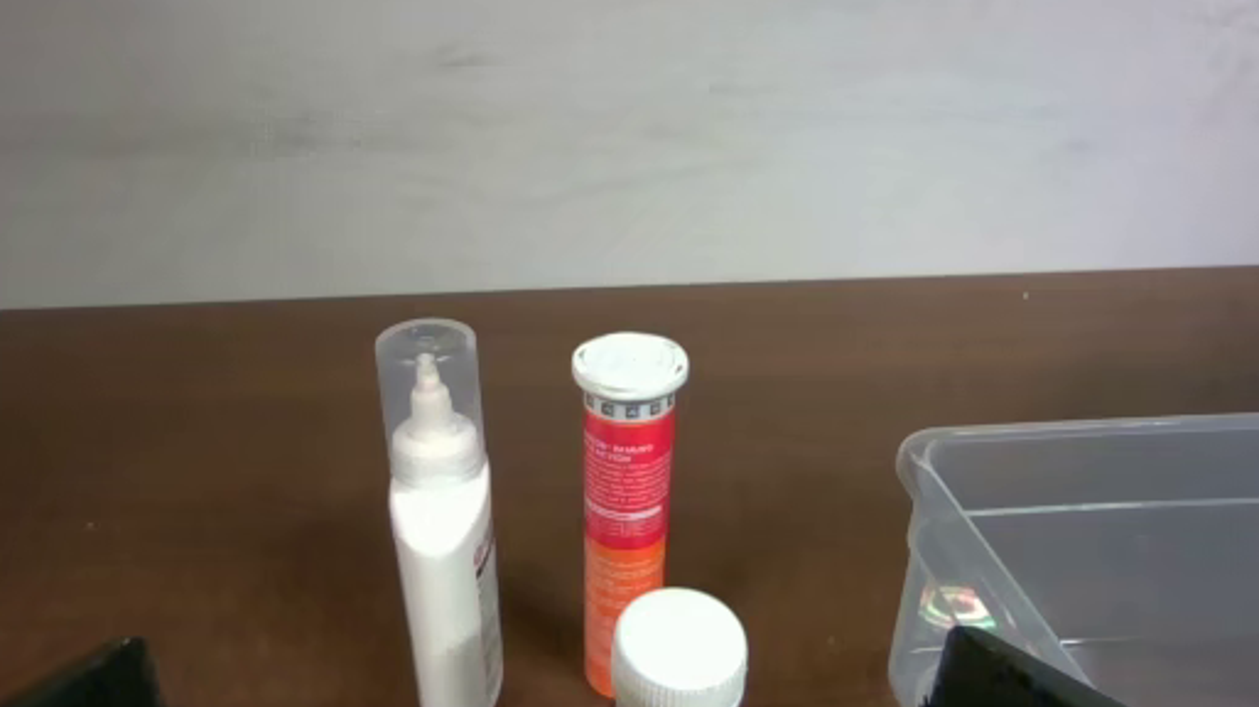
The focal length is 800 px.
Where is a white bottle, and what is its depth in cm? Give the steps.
Pixel: (440, 489)
Edges: (395, 546), (491, 540)
Apparent size = √((491 − 395)² + (546 − 540)²) = 96 px
Actual size ≈ 2.9 cm
Distance from the camera = focal length × actual size / apparent size = 800 × 2.9 / 96 = 24.2 cm
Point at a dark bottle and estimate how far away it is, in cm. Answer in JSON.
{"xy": [681, 646], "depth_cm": 17.5}
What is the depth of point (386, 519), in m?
0.393
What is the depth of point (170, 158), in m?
0.571
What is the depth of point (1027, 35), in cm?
54.4
